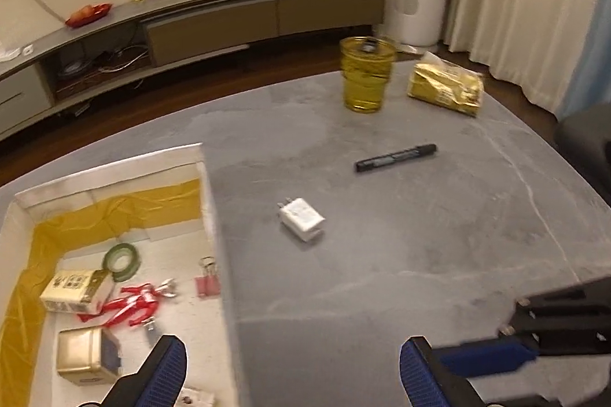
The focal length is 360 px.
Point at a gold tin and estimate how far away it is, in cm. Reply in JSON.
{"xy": [88, 354], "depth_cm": 27.4}
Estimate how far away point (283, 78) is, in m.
1.515
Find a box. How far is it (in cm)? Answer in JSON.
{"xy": [153, 202], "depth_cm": 36.0}
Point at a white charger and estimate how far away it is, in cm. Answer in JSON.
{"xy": [297, 215], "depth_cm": 39.6}
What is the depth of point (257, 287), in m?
0.368
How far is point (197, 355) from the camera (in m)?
0.323
